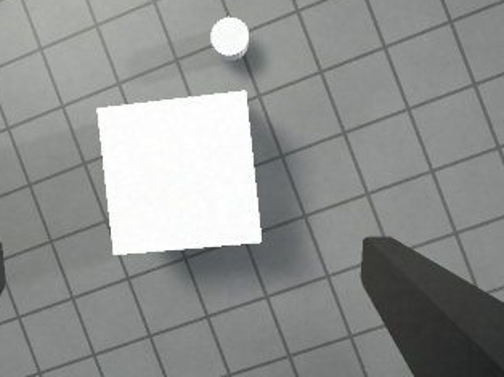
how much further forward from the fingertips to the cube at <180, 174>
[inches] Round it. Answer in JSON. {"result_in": 4}
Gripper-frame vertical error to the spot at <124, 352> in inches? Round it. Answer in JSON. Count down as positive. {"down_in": 4}
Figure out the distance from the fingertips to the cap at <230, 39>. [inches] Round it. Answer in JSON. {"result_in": 6}
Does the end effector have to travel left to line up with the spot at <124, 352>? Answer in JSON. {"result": true}
